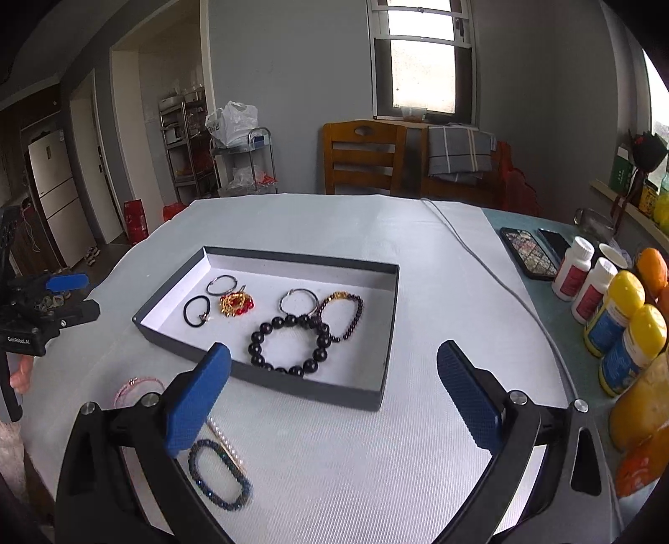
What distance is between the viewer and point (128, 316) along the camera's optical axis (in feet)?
0.99

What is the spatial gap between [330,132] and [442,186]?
593 mm

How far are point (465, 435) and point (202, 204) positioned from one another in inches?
29.85

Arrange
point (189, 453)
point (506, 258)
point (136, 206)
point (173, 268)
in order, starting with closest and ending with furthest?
1. point (189, 453)
2. point (506, 258)
3. point (173, 268)
4. point (136, 206)

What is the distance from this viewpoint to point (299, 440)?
181 mm

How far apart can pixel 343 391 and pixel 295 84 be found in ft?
4.51

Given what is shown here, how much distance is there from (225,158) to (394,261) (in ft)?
4.49

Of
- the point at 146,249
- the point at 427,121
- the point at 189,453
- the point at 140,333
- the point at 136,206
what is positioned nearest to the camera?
the point at 189,453

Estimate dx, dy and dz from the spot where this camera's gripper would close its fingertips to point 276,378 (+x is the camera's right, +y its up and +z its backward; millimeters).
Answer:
(-47, -50, -70)

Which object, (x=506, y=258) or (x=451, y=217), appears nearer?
(x=506, y=258)

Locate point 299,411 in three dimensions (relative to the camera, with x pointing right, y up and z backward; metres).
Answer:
(-0.028, -0.121, -0.204)

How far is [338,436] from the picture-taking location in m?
0.18

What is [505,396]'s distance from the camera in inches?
2.46

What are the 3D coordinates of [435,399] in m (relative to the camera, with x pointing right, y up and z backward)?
(0.095, -0.114, -0.202)

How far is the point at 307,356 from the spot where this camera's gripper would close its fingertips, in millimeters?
131

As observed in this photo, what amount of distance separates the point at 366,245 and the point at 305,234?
0.11 meters

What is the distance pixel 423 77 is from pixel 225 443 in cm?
150.9

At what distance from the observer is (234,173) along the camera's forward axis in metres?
1.26

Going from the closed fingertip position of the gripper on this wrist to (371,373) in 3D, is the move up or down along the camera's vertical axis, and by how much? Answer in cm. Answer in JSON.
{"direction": "down", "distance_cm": 5.7}

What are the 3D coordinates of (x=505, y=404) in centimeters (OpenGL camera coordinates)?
(5.5, -4.1, -6.1)

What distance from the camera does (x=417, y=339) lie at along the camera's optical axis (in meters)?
0.26

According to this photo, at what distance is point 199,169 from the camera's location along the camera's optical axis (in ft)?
7.03

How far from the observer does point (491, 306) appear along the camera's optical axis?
0.940 feet

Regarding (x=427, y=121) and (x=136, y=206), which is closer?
(x=427, y=121)

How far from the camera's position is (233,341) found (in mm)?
266

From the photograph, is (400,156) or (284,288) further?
(400,156)

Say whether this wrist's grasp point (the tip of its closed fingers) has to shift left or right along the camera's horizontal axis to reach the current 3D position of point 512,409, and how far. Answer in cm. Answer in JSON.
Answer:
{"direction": "right", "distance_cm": 5.5}
